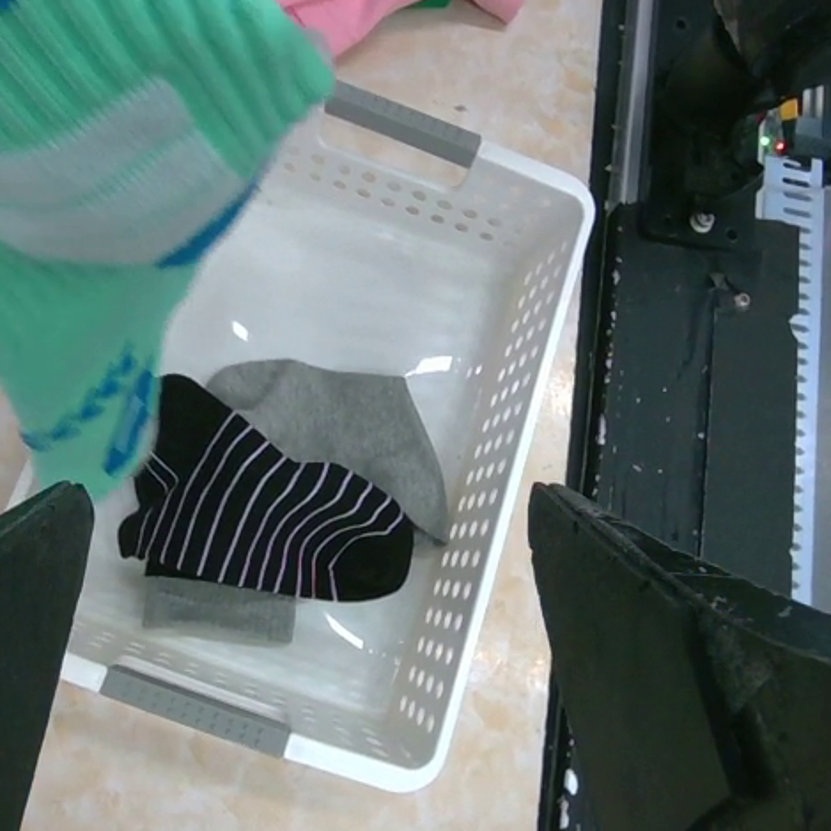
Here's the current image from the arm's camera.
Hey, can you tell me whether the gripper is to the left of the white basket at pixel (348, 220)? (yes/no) yes
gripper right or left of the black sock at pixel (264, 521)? right
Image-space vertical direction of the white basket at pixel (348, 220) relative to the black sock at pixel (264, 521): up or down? up
